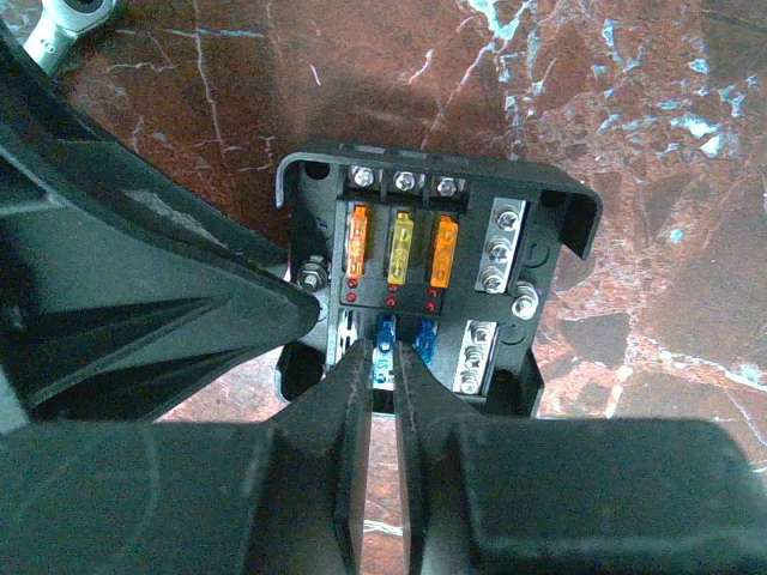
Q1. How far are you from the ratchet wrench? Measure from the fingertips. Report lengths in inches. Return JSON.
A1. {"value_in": 5.0}

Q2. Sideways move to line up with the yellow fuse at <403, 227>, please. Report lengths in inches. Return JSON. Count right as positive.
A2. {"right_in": 0.4}

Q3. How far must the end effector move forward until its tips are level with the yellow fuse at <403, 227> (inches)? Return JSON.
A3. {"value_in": 0.6}

